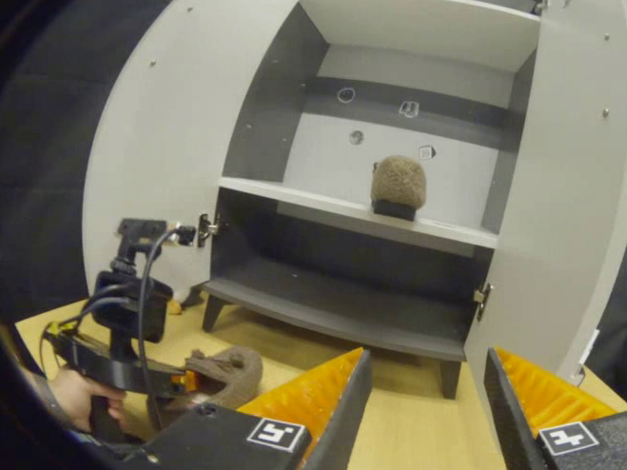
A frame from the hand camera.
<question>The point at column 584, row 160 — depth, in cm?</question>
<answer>16.4 cm</answer>
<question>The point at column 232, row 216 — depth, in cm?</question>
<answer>56.5 cm</answer>
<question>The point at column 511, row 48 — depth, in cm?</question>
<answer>41.6 cm</answer>
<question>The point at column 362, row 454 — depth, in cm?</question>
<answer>28.7 cm</answer>
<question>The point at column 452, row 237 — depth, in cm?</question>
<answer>36.7 cm</answer>
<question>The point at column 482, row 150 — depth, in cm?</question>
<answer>58.3 cm</answer>
